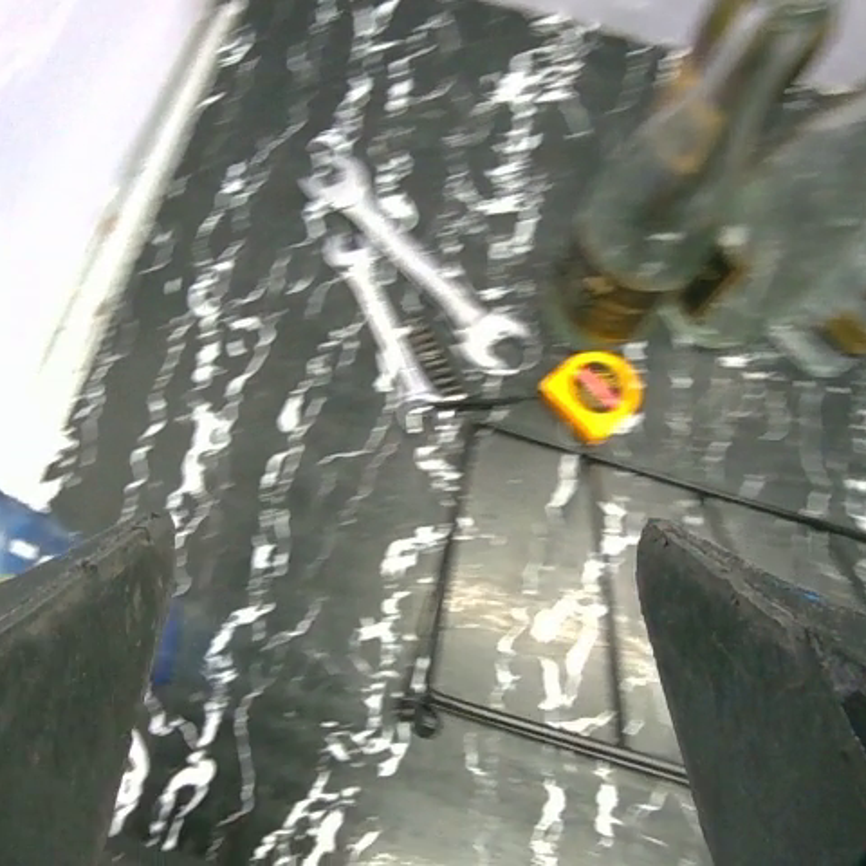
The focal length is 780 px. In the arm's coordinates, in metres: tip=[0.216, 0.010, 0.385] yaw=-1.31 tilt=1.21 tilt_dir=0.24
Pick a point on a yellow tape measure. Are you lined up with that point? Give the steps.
Yellow tape measure: pixel (590, 388)
Going straight down, the gripper lands at: (363, 655)
Error right in the picture: about 0.154 m
Error up in the picture: about 0.182 m
Picture right, in the arm's axes = (cos(yaw), sin(yaw)) = (cos(-1.31), sin(-1.31)) = (0.258, -0.966)
Picture up, in the arm's axes = (-sin(yaw), cos(yaw)) = (0.966, 0.258)
Move = error right * picture right + error up * picture up = 0.154 * (0.258, -0.966) + 0.182 * (0.966, 0.258) = (0.216, -0.102) m
Goal = tip + move = (0.216, 0.010) + (0.216, -0.102) = (0.432, -0.092) m
Distance to move = sqrt(0.216^2 + (-0.102)^2) = 0.239 m
Lined up (within 0.02 m)? 0.239 >= 0.02, so no
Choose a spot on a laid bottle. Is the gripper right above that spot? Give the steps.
Laid bottle: pixel (819, 188)
Going straight down, the gripper lands at: (363, 655)
Error right in the picture: about 0.250 m
Error up in the picture: about 0.250 m
Picture right, in the arm's axes = (cos(yaw), sin(yaw)) = (cos(-1.31), sin(-1.31)) = (0.258, -0.966)
Picture up, in the arm's axes = (-sin(yaw), cos(yaw)) = (0.966, 0.258)
Move = error right * picture right + error up * picture up = 0.250 * (0.258, -0.966) + 0.250 * (0.966, 0.258) = (0.306, -0.177) m
Goal = tip + move = (0.216, 0.010) + (0.306, -0.177) = (0.522, -0.167) m
Distance to move = sqrt(0.306^2 + (-0.177)^2) = 0.354 m
Lined up (within 0.02 m)? 0.354 >= 0.02, so no
